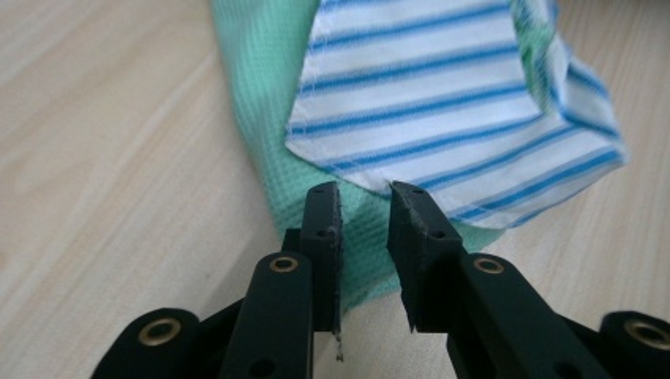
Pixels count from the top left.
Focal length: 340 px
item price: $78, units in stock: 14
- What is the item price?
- The item price is $78.
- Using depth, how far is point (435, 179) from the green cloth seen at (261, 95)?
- 2.6 inches
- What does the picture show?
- A black two-fingered gripper is positioned over a green cloth and a blue-and-white striped cloth on a light wood-grain surface.
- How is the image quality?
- Slightly soft, with dim, even lighting.
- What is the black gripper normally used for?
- It is used for grasping and moving objects.
